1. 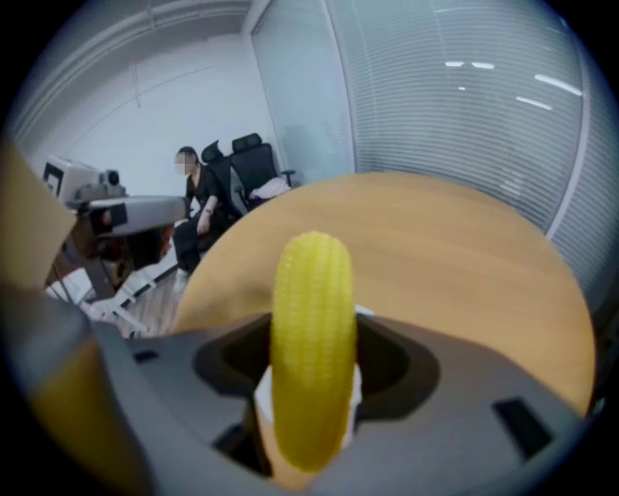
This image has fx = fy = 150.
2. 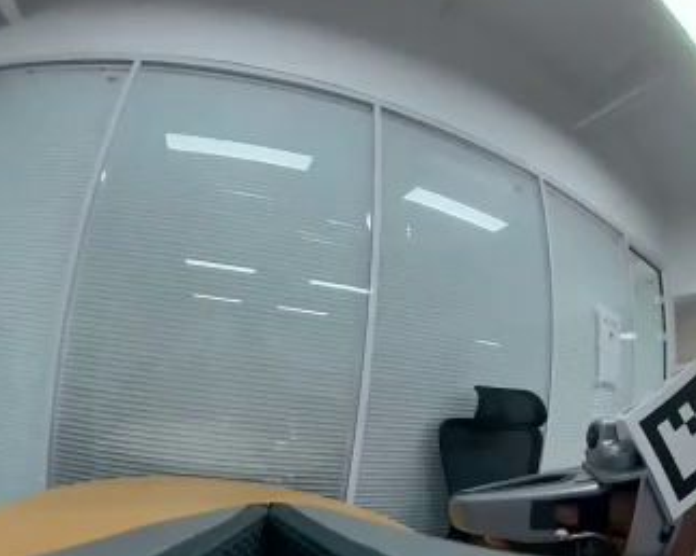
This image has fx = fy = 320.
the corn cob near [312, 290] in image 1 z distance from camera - 8 cm
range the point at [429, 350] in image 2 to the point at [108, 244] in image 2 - 128 cm
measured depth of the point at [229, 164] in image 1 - 117 cm
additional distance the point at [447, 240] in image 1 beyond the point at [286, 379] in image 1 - 15 cm
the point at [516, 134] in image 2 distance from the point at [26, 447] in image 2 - 286 cm
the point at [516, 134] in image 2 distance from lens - 199 cm
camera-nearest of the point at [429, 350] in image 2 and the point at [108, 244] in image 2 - the point at [108, 244] in image 2
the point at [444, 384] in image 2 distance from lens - 131 cm
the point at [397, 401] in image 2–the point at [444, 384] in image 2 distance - 24 cm
